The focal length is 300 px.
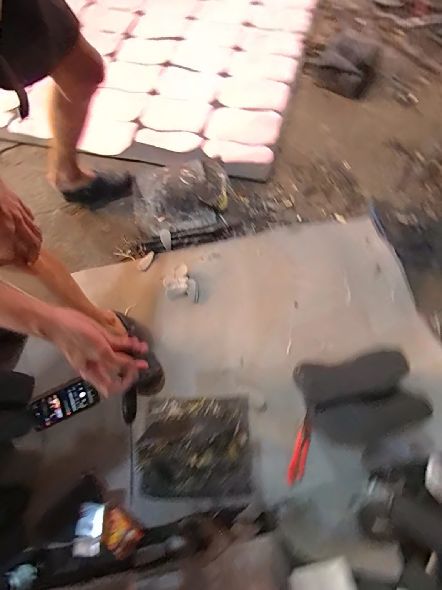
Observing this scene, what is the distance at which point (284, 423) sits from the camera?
0.749m

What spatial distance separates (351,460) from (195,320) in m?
0.546

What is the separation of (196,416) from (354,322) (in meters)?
0.511

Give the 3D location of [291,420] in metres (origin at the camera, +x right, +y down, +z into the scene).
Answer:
(0.179, 0.317, 0.748)

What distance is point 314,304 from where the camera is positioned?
885 mm

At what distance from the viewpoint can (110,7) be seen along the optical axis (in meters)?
1.645

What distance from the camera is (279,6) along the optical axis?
1560 millimetres

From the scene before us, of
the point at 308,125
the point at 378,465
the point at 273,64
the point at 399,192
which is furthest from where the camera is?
the point at 273,64

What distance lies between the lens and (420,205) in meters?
1.032

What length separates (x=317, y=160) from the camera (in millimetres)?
1120

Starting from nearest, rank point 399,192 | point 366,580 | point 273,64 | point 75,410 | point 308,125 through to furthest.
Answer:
1. point 366,580
2. point 75,410
3. point 399,192
4. point 308,125
5. point 273,64

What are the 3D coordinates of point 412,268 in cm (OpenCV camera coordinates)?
(60.2, -8.3, 93.1)

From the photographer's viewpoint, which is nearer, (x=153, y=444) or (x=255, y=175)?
(x=153, y=444)

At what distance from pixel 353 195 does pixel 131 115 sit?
36.91 inches

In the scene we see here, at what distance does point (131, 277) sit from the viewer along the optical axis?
0.958 metres

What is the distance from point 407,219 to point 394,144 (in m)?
0.359

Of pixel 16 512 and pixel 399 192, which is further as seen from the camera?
pixel 399 192

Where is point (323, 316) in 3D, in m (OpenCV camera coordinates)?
(0.298, 0.063, 0.866)

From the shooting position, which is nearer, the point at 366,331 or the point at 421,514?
the point at 421,514

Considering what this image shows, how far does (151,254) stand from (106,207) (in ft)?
0.877

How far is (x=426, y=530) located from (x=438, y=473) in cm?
12.2

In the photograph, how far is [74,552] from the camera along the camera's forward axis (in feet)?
2.164

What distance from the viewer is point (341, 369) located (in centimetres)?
78.0
